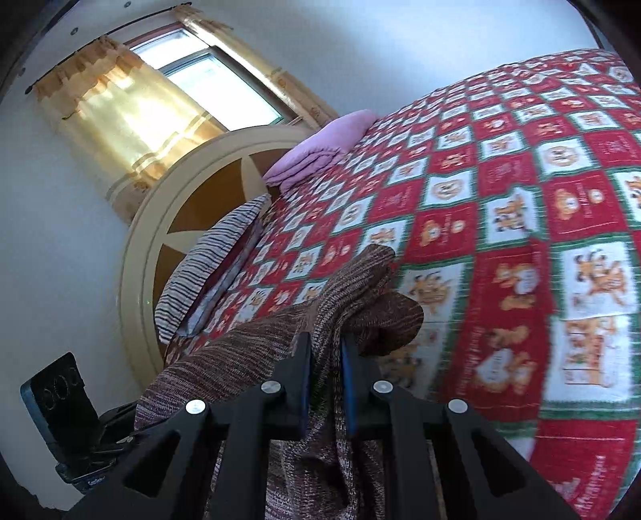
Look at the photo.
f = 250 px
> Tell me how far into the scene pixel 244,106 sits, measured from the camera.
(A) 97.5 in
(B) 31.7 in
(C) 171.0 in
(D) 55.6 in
D
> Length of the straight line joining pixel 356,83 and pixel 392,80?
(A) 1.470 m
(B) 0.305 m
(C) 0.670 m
B
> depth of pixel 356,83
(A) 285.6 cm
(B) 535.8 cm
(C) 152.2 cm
C
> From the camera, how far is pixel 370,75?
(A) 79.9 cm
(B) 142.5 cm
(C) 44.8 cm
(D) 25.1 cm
B
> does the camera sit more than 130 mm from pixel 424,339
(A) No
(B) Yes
B
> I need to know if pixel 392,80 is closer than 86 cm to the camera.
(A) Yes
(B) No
B
